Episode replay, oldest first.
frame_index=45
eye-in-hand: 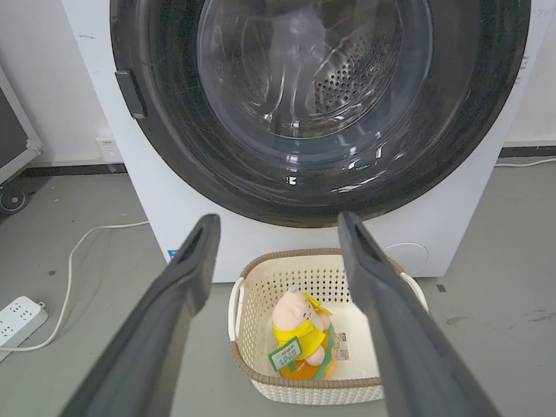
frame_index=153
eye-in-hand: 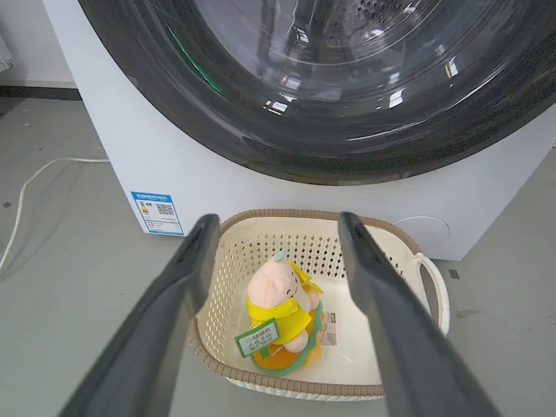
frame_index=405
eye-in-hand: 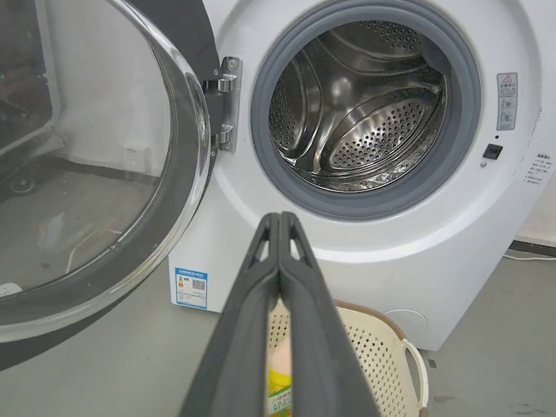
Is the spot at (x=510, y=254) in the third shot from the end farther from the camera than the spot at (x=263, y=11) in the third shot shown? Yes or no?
Yes.
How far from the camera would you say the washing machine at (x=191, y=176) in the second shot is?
17.9 in.
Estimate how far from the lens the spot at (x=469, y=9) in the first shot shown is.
12.2 in.
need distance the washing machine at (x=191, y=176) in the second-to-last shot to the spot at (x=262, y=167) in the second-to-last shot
5.3 in.
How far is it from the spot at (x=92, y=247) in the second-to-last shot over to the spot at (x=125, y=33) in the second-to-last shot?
18.1 in.
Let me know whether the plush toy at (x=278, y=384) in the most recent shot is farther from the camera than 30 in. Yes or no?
No.
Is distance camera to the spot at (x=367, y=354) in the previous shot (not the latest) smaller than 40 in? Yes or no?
Yes.
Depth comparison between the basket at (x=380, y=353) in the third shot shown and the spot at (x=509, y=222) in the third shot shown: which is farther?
The basket at (x=380, y=353) in the third shot shown.
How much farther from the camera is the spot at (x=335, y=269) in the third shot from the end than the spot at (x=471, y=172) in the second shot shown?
7.8 in.
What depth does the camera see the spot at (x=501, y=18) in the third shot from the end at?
12.0 in.
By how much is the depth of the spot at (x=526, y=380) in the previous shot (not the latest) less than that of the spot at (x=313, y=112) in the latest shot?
14.5 in.
